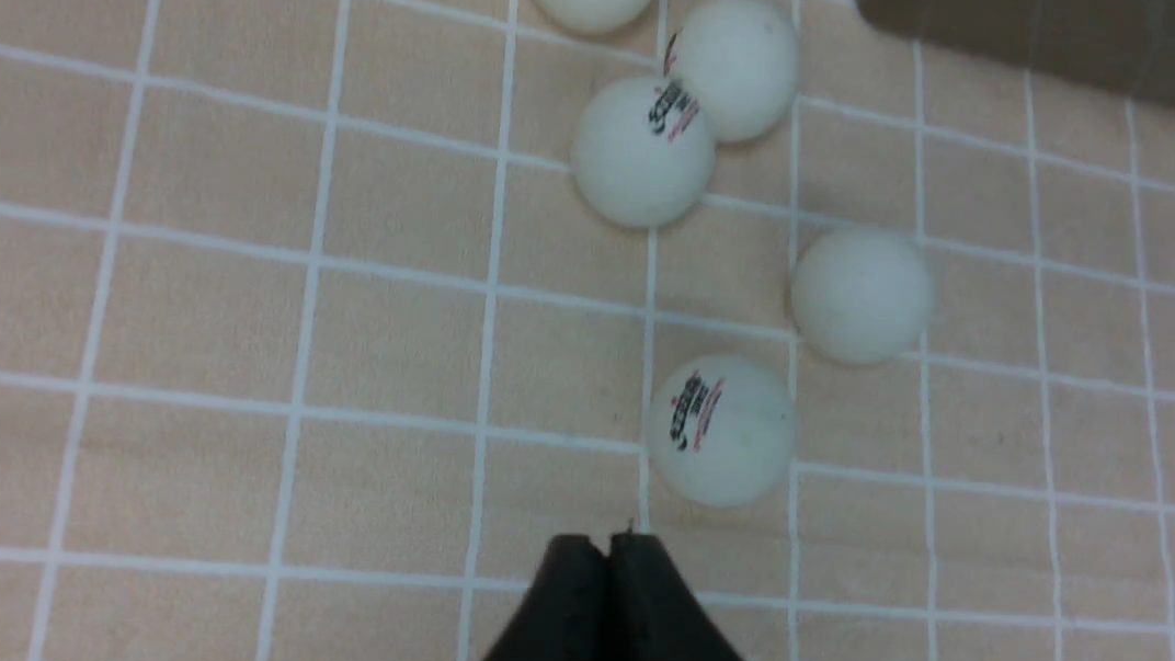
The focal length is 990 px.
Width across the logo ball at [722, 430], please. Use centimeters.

Just about 3.7 cm.

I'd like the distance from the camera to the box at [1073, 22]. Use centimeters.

Looks like 30.3 cm.

